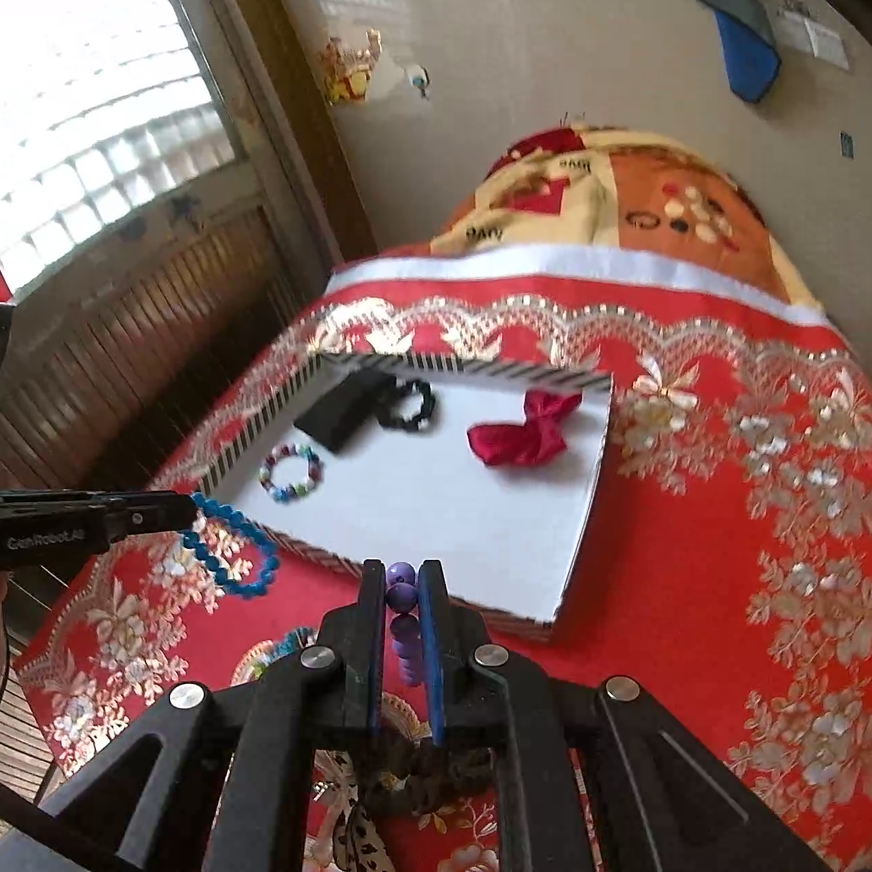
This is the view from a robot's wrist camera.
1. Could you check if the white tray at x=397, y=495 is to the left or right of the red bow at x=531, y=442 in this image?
left
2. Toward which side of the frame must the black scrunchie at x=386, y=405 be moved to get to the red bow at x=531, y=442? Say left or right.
right
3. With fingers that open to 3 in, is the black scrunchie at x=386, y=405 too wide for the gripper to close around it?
No
